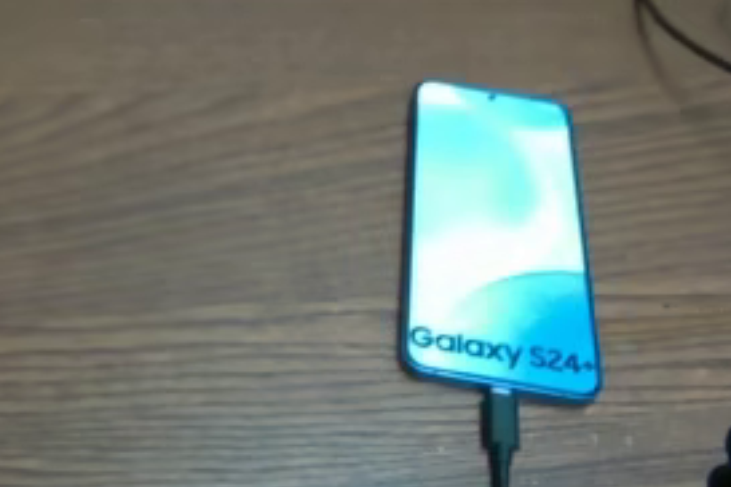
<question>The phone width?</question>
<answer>8 centimetres or so.</answer>
